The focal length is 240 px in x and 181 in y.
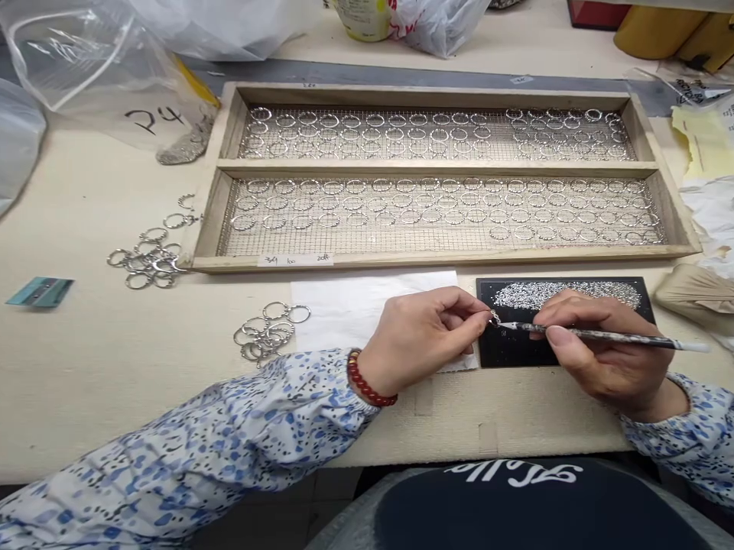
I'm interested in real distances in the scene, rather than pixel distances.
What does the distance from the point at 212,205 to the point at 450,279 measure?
0.24m

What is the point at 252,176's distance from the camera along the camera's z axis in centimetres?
30.9

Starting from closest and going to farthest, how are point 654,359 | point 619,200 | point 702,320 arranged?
point 654,359 → point 702,320 → point 619,200

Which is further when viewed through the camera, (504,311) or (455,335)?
(504,311)

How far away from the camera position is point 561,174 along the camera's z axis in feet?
0.69

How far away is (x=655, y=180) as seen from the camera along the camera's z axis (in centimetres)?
17.8

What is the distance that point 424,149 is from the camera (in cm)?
26.9

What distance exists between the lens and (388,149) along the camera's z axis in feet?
0.92

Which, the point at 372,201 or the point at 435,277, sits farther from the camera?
the point at 372,201

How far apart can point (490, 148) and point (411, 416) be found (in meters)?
0.37

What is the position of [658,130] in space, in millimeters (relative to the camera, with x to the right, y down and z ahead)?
(372, -259, 208)

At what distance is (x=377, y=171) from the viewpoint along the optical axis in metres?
0.27

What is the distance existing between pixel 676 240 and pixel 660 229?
2.3 centimetres

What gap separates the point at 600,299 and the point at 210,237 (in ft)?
1.08

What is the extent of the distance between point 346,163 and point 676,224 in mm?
352

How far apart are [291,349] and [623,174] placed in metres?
0.42

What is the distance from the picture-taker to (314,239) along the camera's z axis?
0.27 meters

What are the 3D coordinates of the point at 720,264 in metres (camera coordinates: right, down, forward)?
(0.356, -0.014, 0.143)

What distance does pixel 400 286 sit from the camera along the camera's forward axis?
9.35 inches

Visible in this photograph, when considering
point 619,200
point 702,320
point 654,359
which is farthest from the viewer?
point 619,200

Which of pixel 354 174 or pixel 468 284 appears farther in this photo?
pixel 354 174

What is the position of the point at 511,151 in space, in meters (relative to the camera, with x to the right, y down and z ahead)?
(0.162, -0.192, 0.242)

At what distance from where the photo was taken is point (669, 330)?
15.2 centimetres
